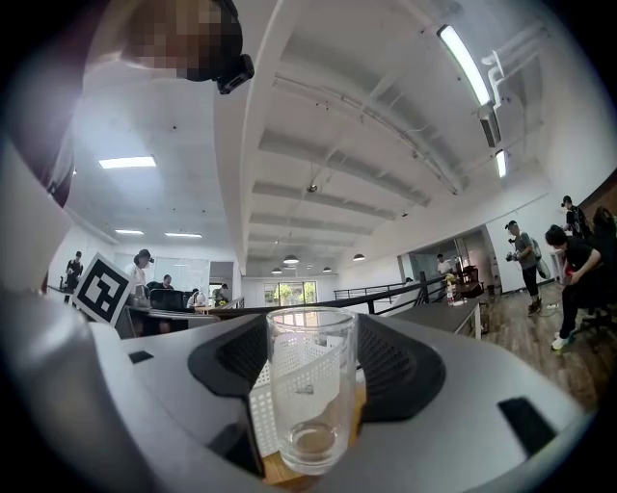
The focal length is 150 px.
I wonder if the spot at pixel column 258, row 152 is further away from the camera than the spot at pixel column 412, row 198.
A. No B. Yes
A

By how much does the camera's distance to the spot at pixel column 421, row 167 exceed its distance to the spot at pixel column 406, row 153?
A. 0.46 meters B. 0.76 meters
A

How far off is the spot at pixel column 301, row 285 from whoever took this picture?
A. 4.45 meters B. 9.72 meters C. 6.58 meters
C

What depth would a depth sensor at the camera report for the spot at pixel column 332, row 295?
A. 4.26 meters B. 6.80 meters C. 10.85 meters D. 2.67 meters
B

